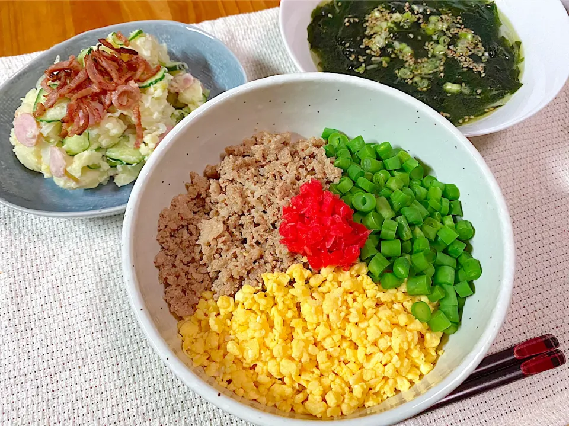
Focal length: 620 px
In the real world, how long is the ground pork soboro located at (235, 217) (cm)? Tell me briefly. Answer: I'd guess 11 centimetres.
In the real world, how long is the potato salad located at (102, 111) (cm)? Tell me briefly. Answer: I'd guess 11 centimetres.
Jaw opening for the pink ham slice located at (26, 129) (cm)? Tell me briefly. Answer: 2 centimetres wide.
